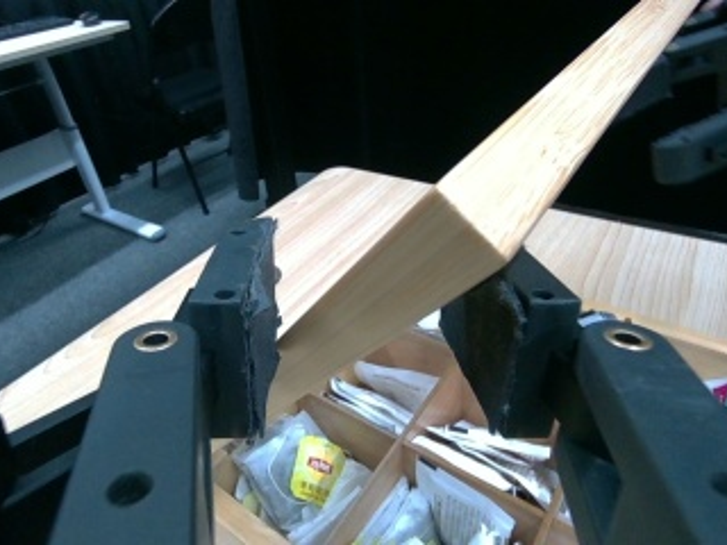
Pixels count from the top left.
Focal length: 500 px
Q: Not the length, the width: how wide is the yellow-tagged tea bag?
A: 2.3 cm
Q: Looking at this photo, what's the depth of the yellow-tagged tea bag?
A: 25.5 cm
